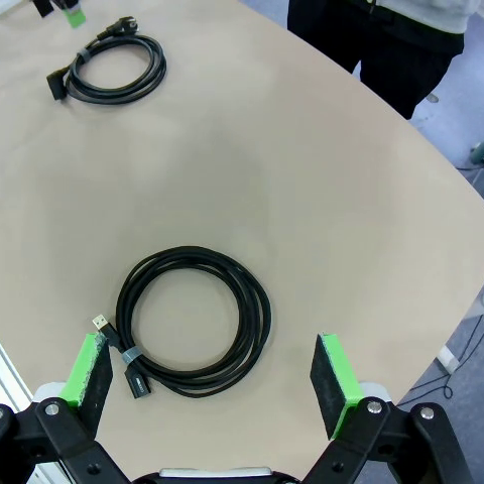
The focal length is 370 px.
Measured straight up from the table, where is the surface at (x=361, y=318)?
roughly 0.0 cm

